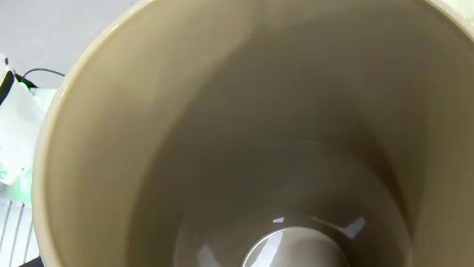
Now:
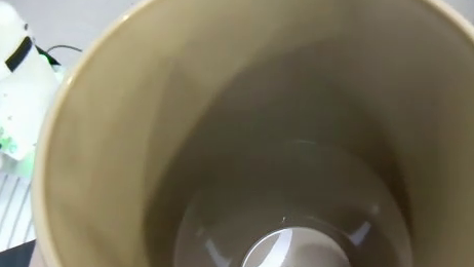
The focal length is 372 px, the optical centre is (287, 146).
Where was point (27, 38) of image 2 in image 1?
[9, 72]
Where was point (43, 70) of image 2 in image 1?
[26, 100]
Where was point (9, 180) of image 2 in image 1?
[2, 204]
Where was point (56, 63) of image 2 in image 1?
[34, 86]
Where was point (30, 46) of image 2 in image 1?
[12, 80]
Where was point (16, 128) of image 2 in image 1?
[5, 156]
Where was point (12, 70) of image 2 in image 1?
out of view
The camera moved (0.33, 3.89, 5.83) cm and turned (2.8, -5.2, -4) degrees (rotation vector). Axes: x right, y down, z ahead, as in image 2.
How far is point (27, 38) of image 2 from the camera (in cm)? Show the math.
Match in image 1: (9, 72)
Lens distortion: too large to triangulate
Depth by eye ≈ 42.5 cm
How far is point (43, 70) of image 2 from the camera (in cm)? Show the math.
Match in image 1: (26, 100)
Lens distortion: too large to triangulate
Depth by eye ≈ 49.3 cm
